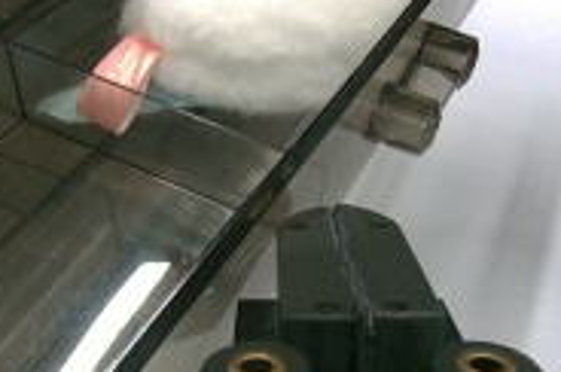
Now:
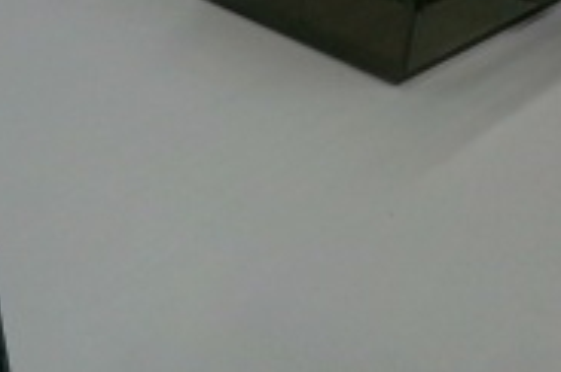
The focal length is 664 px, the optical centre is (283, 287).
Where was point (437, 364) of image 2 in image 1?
out of view
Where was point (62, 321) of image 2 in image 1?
out of view
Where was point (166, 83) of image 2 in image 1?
out of view
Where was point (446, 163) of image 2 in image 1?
out of view
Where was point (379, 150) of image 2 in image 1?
out of view
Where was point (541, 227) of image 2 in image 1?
out of view
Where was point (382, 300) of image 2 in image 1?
out of view
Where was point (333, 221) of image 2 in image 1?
out of view
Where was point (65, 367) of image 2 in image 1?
out of view
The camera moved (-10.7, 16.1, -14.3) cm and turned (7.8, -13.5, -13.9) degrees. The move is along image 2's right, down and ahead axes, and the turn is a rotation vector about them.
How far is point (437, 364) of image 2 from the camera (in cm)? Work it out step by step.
Match in image 1: out of view, so can't triangulate
Depth by eye ~ 17.6 cm
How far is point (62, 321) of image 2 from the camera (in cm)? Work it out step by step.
Match in image 1: out of view, so can't triangulate
Depth by eye ~ 18.3 cm
